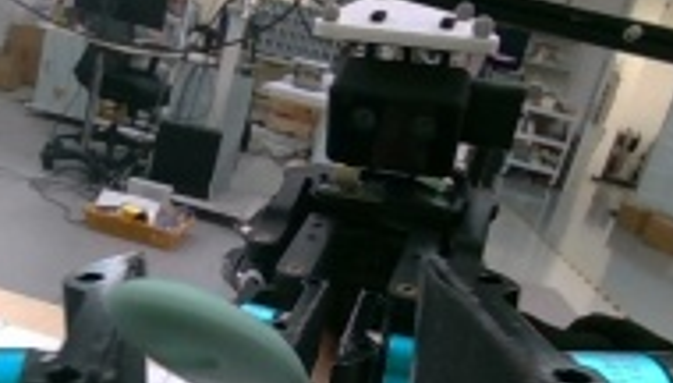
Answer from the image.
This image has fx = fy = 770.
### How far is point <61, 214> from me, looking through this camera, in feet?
9.8 ft

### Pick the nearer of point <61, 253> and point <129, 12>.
point <61, 253>

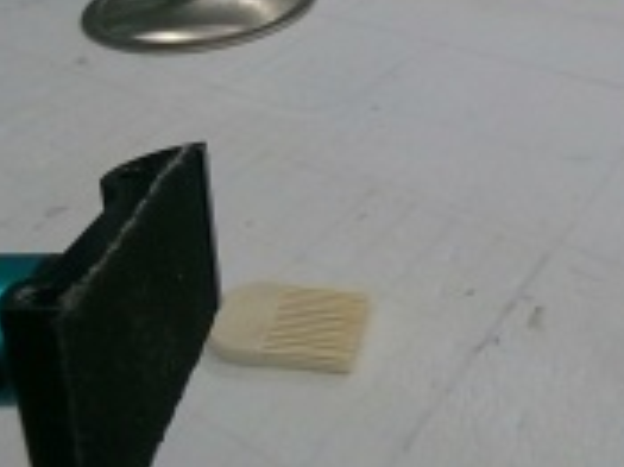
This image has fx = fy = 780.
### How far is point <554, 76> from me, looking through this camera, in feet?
1.2 ft

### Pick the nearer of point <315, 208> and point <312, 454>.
point <312, 454>

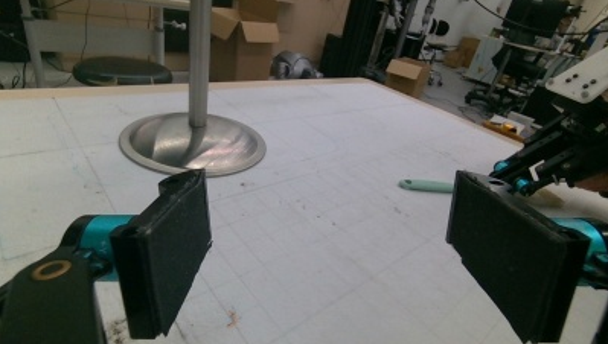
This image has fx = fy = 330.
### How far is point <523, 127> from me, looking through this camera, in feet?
9.0 ft

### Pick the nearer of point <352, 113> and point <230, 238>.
point <230, 238>

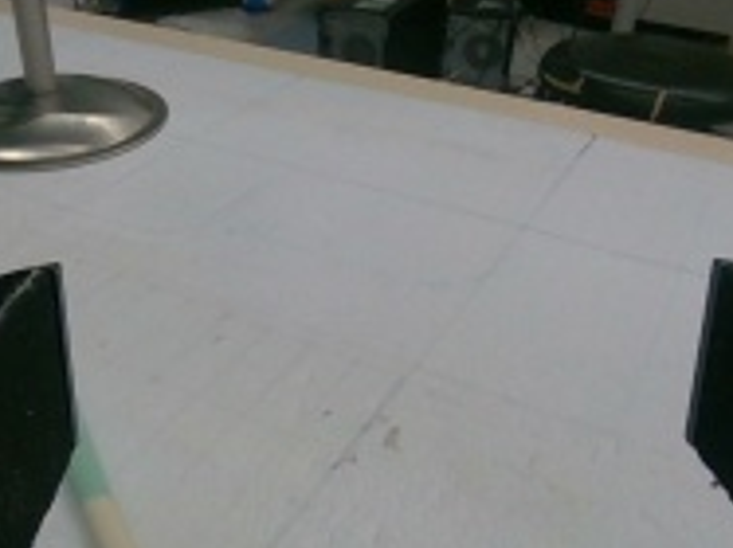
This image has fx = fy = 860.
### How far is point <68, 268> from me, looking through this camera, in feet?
1.2 ft

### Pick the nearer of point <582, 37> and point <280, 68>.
point <280, 68>

